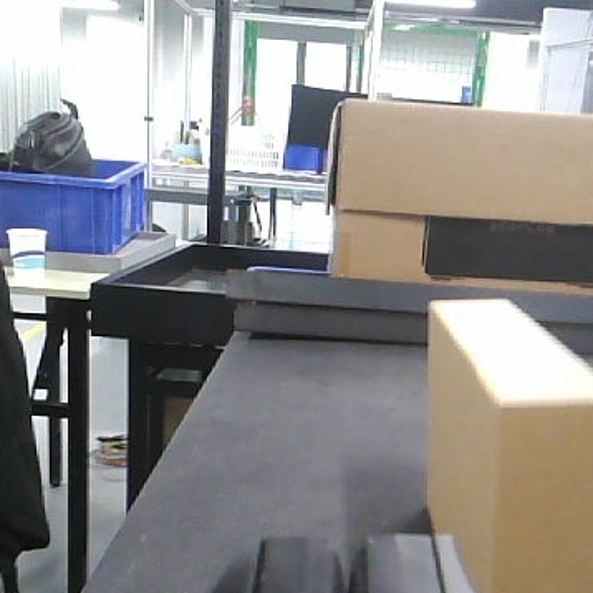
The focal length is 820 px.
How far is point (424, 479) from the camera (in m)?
0.644
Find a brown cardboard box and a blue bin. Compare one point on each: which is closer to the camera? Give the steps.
Brown cardboard box: pixel (540, 184), depth ≈ 102.8 cm
Blue bin: pixel (88, 214), depth ≈ 168.4 cm
Comparison: 102.8 < 168.4
Closer: brown cardboard box
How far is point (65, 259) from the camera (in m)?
1.663
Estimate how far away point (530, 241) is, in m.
1.053
